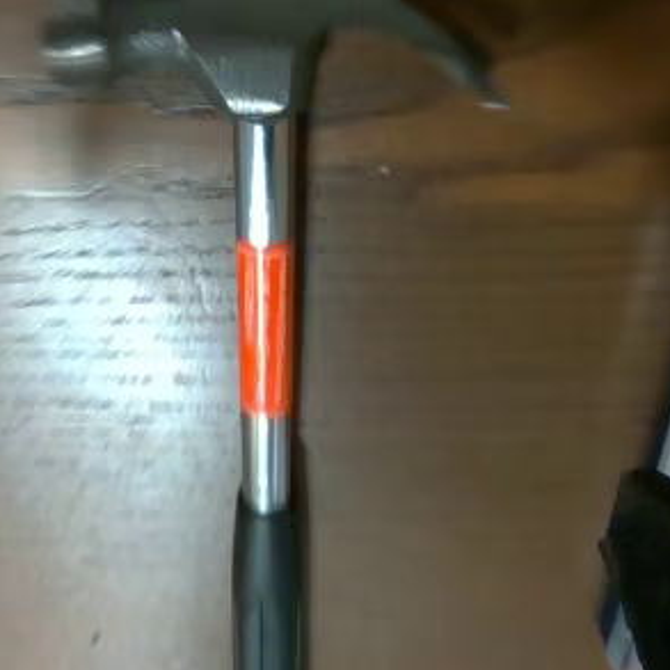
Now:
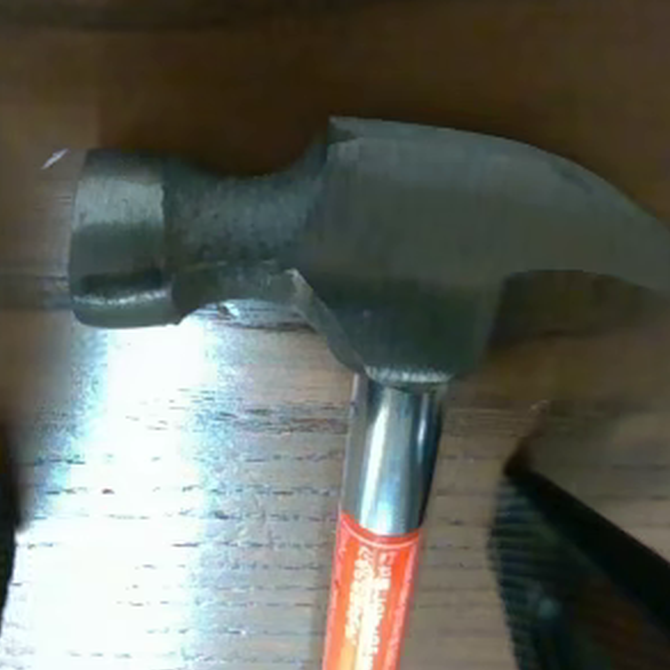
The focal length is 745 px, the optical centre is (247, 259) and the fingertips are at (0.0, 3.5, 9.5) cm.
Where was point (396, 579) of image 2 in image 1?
[274, 286]
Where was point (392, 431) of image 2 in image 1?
[257, 159]
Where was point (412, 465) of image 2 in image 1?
[275, 188]
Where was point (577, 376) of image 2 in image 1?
[400, 147]
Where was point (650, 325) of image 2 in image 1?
[441, 103]
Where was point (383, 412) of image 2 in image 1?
[248, 145]
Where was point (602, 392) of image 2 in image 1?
[419, 159]
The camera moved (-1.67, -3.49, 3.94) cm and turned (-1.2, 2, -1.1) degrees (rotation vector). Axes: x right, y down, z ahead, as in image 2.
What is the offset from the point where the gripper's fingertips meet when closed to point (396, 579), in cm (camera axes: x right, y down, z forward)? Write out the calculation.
In image 1: (274, 286)
Lens distortion: small
Corrected for the turn = (274, 286) rotated by (1.2, -2, 1.1) degrees = (248, 271)
Shift in y = 271 - 579 = -308 px
Pixels from centre = 271 - 259 = 12 px
Depth = (focal length * move down - pixels from centre * move ahead) / shift = (745 * (-3.49) - 12 * 3.94) / (-308) = (-2600.05 - 47.28) / (-308) = -2647.33 / (-308) = 8.6 cm
Right of the camera = (x - centre x) * depth / focal length = (396 - 247) * 8.6 / 745 = 1.7 cm
Down from the camera = (y - centre y) * depth / focal length = (579 - 259) * 8.6 / 745 = 3.7 cm
From the fingertips = (right, down, depth) - fingertips = (1.7, 3.7, 8.6) - (0.0, 3.5, 9.5) = (1.7, 0.2, -0.9) cm
Between the fingers? yes
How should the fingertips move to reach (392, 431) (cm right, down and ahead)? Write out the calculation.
In image 1: (257, 159)
Lens distortion: small
Corrected for the turn = (257, 159) rotated by (1.2, -2, 1.1) degrees = (233, 143)
Shift in y = 143 - 431 = -288 px
Pixels from centre = 143 - 259 = -116 px
Depth = (focal length * move down - pixels from centre * move ahead) / shift = (745 * (-3.49) - (-116) * 3.94) / (-288) = (-2600.05 - (-457.04)) / (-288) = -2143.01 / (-288) = 7.4 cm
Right of the camera = (x - centre x) * depth / focal length = (392 - 247) * 7.4 / 745 = 1.4 cm
Down from the camera = (y - centre y) * depth / focal length = (431 - 259) * 7.4 / 745 = 1.7 cm
From the fingertips = (right, down, depth) - fingertips = (1.4, 1.7, 7.4) - (0.0, 3.5, 9.5) = (1.4, -1.8, -2.1) cm
Between the fingers? no
